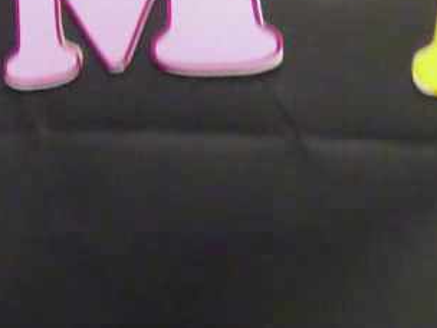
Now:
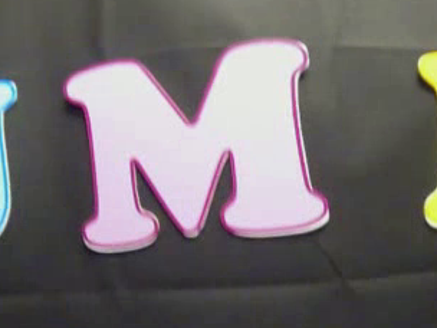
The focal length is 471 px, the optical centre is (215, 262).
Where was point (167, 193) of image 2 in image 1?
[92, 24]
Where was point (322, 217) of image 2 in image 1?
[274, 57]
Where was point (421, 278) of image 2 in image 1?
[400, 149]
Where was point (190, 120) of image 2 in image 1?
out of view
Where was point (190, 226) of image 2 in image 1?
[116, 60]
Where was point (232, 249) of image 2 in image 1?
[165, 89]
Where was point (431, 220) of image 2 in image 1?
[421, 82]
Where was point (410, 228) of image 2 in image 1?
[392, 88]
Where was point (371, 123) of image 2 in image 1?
out of view
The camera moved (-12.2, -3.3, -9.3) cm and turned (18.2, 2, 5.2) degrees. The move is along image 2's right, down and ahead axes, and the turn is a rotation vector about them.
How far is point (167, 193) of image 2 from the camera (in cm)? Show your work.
Same point in image 1: (92, 24)
Lens distortion: too large to triangulate
Depth by eye ≈ 67.0 cm
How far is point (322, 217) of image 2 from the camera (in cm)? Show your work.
Same point in image 1: (274, 57)
Lens distortion: too large to triangulate
Depth by eye ≈ 66.8 cm
